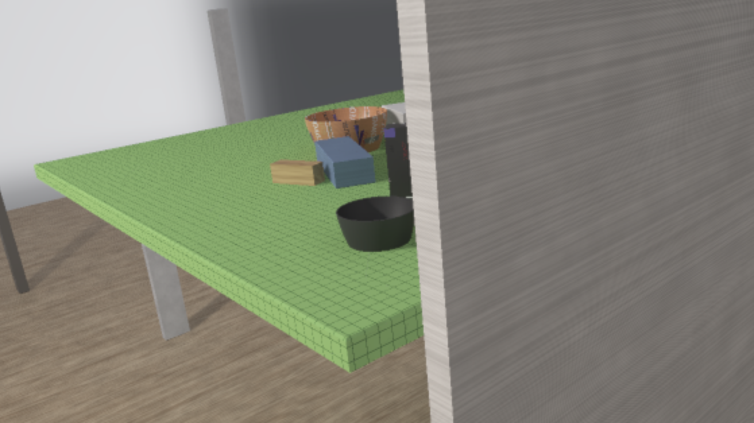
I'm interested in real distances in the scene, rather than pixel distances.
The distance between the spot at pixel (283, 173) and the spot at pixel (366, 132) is 184 mm.
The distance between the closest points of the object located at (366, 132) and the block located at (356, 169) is 9 mm.
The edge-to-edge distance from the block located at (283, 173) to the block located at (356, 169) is 7 mm.
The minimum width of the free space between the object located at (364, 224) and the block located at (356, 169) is 180 mm.
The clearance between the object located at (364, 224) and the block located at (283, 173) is 216 mm.
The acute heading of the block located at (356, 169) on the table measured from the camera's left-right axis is 76 degrees.
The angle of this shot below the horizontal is 18 degrees.
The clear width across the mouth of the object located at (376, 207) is 80 mm.
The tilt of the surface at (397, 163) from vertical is 0 degrees.
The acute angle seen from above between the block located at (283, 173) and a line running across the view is 30 degrees.
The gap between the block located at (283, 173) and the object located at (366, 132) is 120 mm.
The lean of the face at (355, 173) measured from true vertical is 0 degrees.
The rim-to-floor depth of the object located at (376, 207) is 33 mm.
